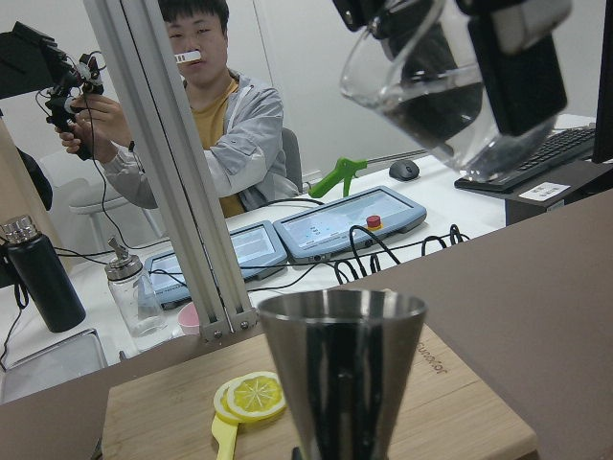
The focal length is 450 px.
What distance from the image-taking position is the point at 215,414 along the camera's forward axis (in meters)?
0.391

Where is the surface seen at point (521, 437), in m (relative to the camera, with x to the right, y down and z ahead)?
(0.155, 0.148, 0.321)

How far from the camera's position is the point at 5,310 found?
3.252ft

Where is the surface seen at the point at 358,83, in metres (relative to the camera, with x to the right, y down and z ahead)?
(0.018, -0.053, 0.158)

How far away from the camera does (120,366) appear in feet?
1.737

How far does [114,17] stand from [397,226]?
63.9cm

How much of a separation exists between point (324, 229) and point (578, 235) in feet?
1.618

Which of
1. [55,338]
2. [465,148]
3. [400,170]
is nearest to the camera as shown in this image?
[465,148]

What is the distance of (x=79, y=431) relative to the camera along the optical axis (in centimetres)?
44.6

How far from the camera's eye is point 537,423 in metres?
0.347

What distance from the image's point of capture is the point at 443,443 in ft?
1.083

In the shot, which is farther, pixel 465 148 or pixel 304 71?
pixel 304 71

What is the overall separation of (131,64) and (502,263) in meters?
0.475

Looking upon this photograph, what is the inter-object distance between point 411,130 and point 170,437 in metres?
0.357

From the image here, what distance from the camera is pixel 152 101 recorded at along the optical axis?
0.428 metres

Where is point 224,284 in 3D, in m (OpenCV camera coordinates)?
(-0.095, 0.059, 0.512)

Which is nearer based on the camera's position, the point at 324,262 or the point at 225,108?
the point at 324,262

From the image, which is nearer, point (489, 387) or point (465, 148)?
point (465, 148)

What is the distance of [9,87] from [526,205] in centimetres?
103.9

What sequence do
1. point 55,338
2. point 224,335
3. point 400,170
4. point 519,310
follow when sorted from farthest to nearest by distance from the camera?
1. point 400,170
2. point 55,338
3. point 224,335
4. point 519,310

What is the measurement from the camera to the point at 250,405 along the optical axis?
390 mm

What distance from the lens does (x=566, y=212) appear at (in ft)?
2.105

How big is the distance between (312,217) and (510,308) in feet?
1.977
